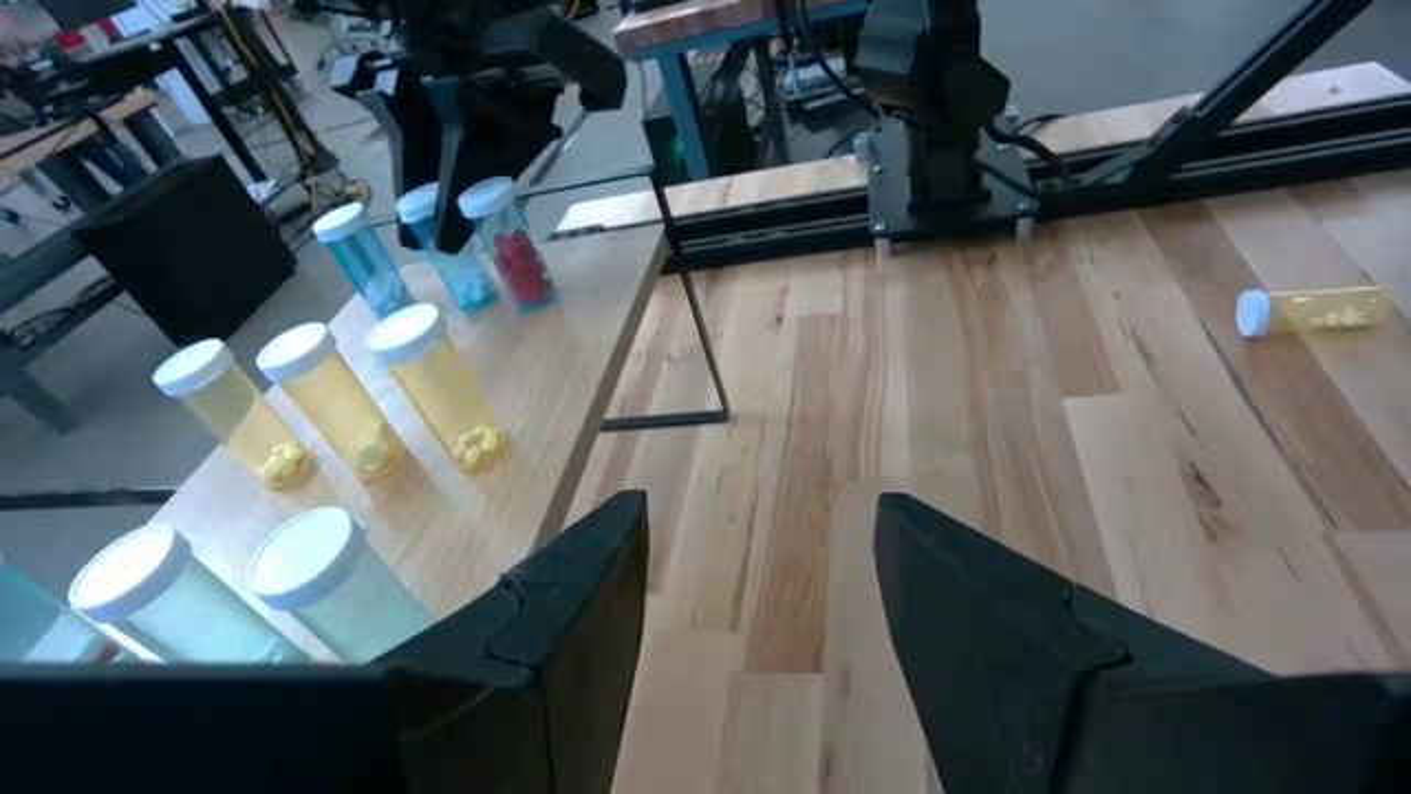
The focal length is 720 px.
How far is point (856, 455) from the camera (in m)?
0.42
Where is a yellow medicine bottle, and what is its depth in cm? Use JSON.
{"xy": [199, 376], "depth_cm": 26.7}
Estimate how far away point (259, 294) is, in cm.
304.2
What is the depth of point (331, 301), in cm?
288.6
